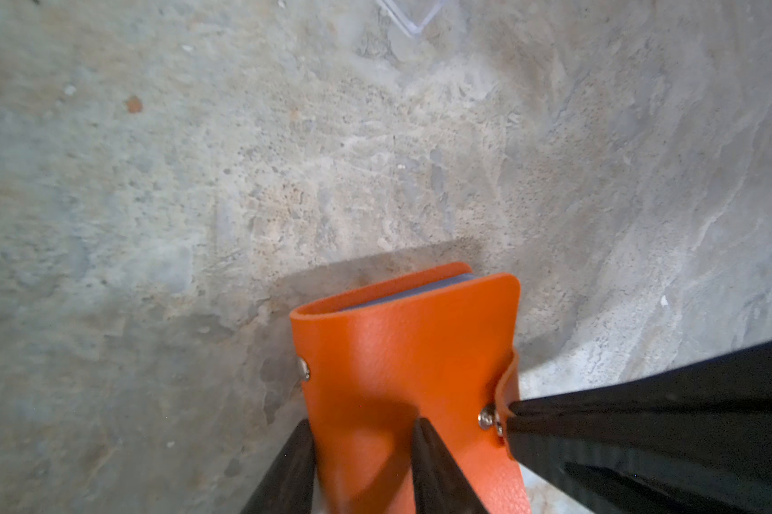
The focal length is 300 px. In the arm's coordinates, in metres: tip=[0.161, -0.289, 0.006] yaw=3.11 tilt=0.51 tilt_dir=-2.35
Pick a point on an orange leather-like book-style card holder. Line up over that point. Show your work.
Orange leather-like book-style card holder: at (402, 358)
Spot straight below the gripper: (360, 437)
Offset right in the picture ~ 0.009 m
Offset up in the picture ~ 0.026 m
Picture right, in the arm's axes = (cos(yaw), sin(yaw)) = (cos(3.11), sin(3.11)) = (-1.000, 0.032)
Picture up, in the arm's axes = (-sin(yaw), cos(yaw)) = (-0.032, -1.000)
Move = offset right * picture right + offset up * picture up = 0.009 * (-1.000, 0.032) + 0.026 * (-0.032, -1.000) = (-0.010, -0.026) m
Target = tip + move = (0.161, -0.289) + (-0.010, -0.026) = (0.151, -0.315) m
Distance to move = sqrt((-0.010)**2 + (-0.026)**2) = 0.028 m
Lined up before the move (within 0.02 m)? 0.028 >= 0.02, so no
